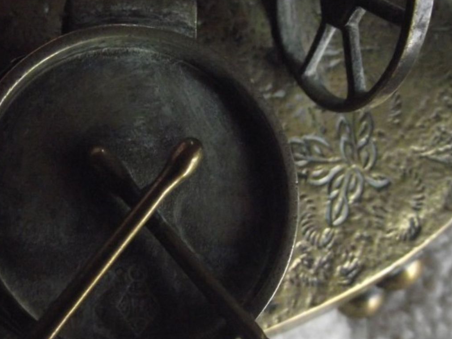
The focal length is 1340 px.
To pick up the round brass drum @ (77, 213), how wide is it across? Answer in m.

Maybe 0.042m.

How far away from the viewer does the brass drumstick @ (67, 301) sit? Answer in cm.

Looks like 14.8cm.

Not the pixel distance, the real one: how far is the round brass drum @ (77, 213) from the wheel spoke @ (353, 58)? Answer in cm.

Approximately 4.5cm.

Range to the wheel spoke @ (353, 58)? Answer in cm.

Close to 17.7cm.

